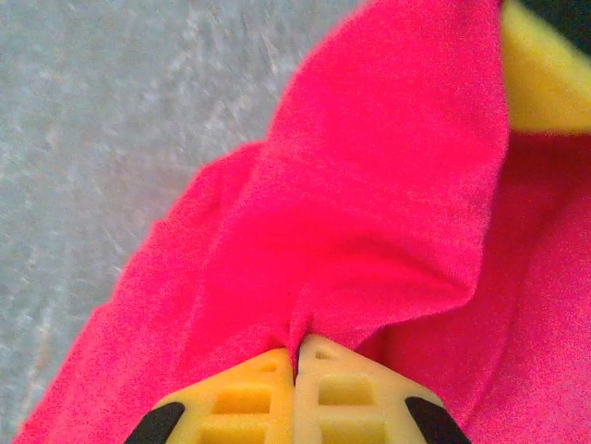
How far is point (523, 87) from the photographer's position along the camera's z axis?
3.30 inches

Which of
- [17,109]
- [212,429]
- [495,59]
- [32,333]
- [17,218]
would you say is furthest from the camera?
[17,109]

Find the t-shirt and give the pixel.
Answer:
(369,203)

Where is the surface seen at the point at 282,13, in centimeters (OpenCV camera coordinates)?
(-0.6, -14.9, 25.7)

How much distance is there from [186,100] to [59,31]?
6.00 inches

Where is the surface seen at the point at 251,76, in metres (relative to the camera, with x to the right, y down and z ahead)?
(-0.027, -0.101, 0.249)

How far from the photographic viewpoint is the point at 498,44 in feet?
0.260

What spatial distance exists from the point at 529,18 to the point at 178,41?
0.854 ft

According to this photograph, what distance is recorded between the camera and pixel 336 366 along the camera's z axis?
7.6 centimetres

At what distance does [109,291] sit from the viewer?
23.3cm

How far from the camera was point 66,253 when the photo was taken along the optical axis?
24.8 cm

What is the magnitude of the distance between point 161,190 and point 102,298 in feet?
0.261

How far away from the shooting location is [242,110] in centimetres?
24.4

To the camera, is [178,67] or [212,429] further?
[178,67]

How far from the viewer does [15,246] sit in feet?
0.852

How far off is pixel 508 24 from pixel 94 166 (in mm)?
265

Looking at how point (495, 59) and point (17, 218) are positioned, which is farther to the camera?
point (17, 218)

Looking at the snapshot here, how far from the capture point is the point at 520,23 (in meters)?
0.071
